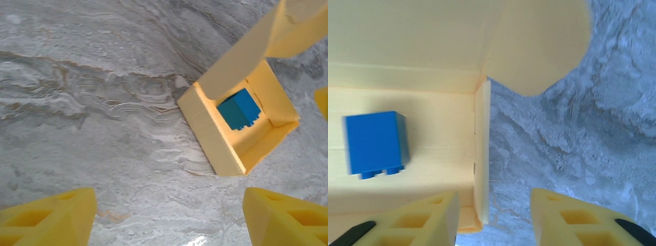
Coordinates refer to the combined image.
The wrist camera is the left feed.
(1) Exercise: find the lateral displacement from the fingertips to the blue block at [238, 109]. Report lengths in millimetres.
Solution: right: 85 millimetres
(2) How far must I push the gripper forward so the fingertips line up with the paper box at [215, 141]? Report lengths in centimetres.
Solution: 11.5 centimetres
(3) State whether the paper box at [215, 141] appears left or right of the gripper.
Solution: right
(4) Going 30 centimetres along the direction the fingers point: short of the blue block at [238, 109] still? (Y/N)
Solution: N
